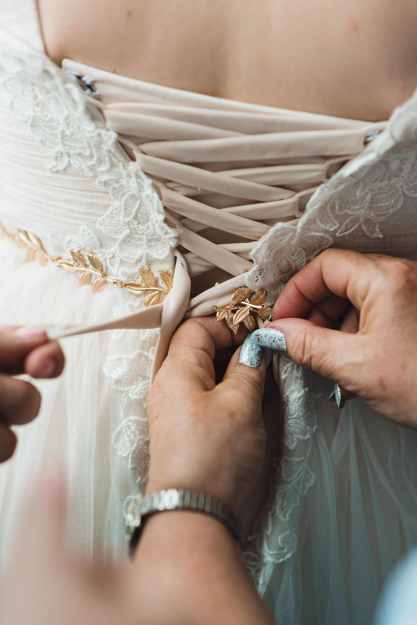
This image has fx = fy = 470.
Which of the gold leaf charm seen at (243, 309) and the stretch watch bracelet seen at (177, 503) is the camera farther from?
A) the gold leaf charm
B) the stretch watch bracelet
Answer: A
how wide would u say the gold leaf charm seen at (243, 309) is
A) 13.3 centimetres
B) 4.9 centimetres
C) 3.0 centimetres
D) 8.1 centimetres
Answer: C
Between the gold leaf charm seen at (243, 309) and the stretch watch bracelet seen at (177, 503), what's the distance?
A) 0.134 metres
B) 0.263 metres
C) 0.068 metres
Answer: A
